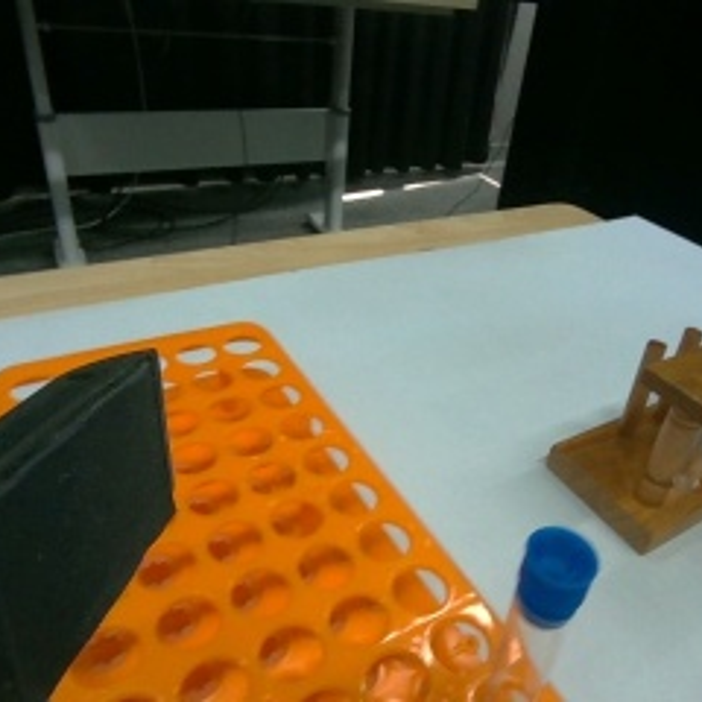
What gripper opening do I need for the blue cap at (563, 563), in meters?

0.013 meters

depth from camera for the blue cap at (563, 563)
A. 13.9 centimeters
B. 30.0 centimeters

A

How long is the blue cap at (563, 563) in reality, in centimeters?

2.1 centimeters

